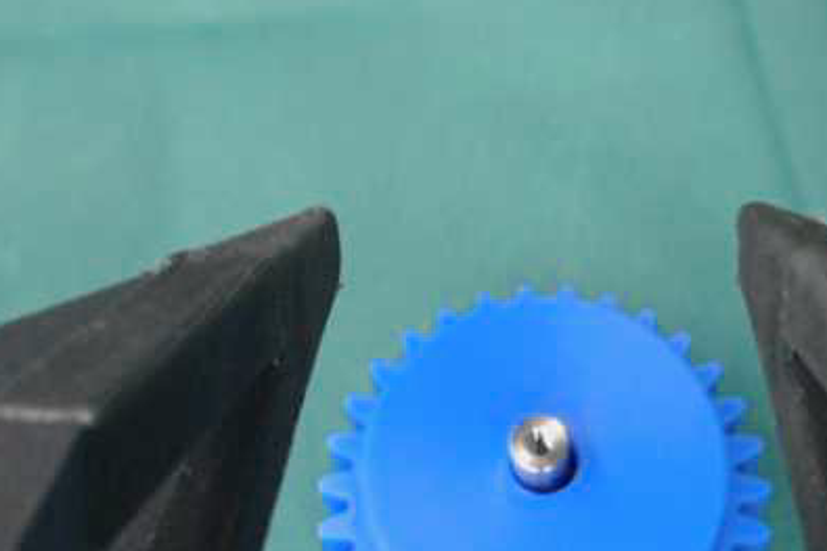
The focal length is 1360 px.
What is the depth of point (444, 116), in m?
0.344
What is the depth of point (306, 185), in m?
0.335
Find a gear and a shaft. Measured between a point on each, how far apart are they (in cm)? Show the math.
Gear: at (725, 537), depth ~ 24.6 cm
Shaft: at (541, 447), depth ~ 24.5 cm
Difference in the image plane ~ 3.7 cm
Depth difference = 24.6 - 24.5 = 0.1 cm
Straight-line distance = sqrt(difference in the image plane**2 + depth difference**2) = sqrt(3.7**2 + 0.1**2) = 3.7 cm
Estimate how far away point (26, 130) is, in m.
0.348
